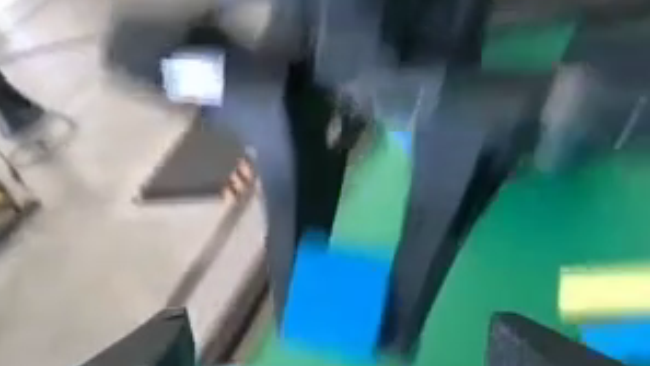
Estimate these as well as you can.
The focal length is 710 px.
Q: Width across the blue block, please. A rough figure will do. Don't use digits.
A: Three centimetres.
Q: How far from the camera would you say the blue block is? A rough figure will do. Don't use digits.
A: Twenty-one centimetres.
